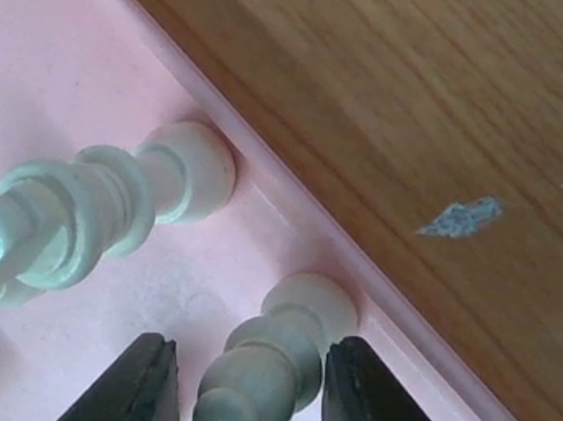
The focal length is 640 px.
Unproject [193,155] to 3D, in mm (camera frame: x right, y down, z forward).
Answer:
(-15, -9, 107)

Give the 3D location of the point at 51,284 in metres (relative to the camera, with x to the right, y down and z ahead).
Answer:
(-0.028, 0.009, 0.079)

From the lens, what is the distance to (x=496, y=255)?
10.9cm

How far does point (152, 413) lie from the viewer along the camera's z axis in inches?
2.95

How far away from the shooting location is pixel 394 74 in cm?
10.8

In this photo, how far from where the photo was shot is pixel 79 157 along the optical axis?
88 mm

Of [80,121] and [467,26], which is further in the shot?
[80,121]

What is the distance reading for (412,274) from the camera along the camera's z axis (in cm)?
11.4

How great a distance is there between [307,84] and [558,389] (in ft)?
0.215

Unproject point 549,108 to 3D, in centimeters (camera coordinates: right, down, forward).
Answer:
(4.2, -1.6, 10.1)

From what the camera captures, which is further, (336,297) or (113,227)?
(336,297)

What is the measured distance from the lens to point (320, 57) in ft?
0.364

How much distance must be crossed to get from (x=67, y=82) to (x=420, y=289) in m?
0.078

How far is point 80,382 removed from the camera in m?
0.137

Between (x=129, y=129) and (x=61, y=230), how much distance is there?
0.051 m

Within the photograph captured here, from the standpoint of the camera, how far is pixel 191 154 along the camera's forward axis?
107 mm

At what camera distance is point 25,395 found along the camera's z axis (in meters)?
0.143

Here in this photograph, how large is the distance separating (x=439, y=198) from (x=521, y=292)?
0.066ft

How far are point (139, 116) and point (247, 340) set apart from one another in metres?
0.051

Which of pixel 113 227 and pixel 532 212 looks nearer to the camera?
pixel 113 227
